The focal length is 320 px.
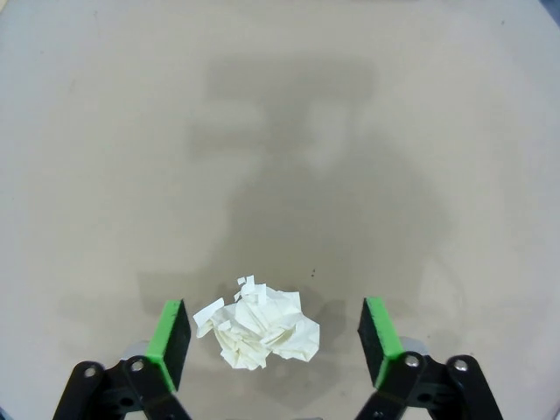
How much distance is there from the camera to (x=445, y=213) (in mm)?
148

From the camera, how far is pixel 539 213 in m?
0.146

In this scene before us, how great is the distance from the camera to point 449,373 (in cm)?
8.1

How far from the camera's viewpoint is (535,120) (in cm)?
13.4

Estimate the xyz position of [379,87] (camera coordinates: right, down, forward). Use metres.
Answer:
(0.046, -0.060, 0.135)

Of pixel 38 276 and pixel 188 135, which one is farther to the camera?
pixel 38 276

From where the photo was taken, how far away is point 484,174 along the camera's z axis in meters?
0.142

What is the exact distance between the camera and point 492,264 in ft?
0.504

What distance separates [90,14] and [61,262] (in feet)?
0.480

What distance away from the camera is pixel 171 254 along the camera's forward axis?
156 mm

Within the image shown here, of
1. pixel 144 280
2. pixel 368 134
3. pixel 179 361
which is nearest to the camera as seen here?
pixel 179 361

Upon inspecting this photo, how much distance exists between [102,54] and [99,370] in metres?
0.148

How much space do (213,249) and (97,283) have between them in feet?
0.255

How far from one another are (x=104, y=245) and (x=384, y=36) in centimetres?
18.1

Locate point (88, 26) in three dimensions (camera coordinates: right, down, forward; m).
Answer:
(-0.105, -0.104, 0.128)

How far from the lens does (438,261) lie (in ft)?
0.504

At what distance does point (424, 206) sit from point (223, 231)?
100 millimetres

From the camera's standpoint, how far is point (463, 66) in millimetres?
130

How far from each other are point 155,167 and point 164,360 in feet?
0.299

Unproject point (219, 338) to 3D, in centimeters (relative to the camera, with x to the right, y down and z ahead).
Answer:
(-2.8, 5.5, 13.6)

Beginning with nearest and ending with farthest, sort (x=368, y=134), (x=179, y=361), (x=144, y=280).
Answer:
(x=179, y=361)
(x=368, y=134)
(x=144, y=280)

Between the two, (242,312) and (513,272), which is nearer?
(242,312)

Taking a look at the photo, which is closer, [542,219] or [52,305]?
[542,219]
